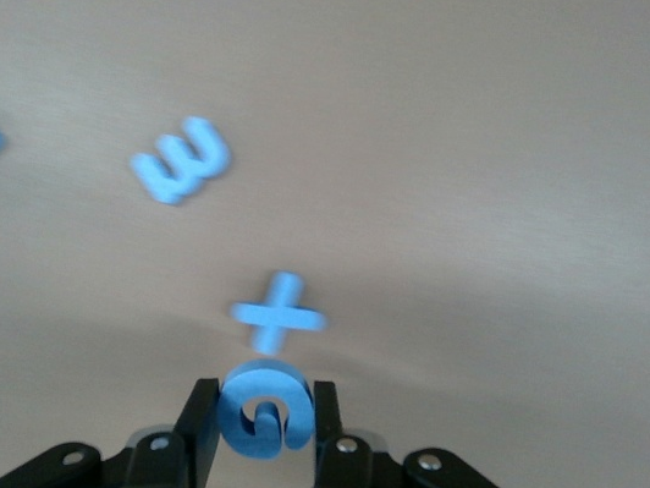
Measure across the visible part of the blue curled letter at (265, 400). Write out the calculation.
Actual size ≈ 3.2 cm
Endpoints: (265, 360), (265, 458)
Size in pixels = 458 − 360 = 98 px
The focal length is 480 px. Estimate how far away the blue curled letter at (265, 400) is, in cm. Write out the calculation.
Distance = focal length × actual size / size in pixels = 480 × 3.2 / 98 = 15.7 cm
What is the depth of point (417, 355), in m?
0.223
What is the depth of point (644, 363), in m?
0.230
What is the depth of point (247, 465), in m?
0.221
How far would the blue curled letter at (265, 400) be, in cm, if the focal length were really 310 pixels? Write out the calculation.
Distance = focal length × actual size / size in pixels = 310 × 3.2 / 98 = 10.1 cm
